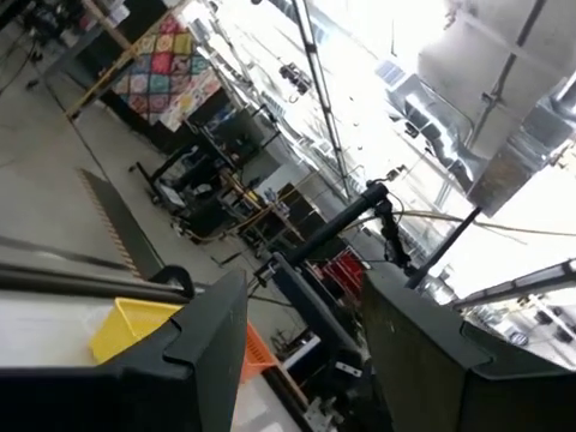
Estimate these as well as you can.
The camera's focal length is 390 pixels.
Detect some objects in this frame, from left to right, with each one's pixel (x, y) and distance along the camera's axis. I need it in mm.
yellow plastic bin: [130, 321]; 433 mm
colorful patchwork quilt: [169, 79]; 4741 mm
metal air duct: [448, 131]; 3728 mm

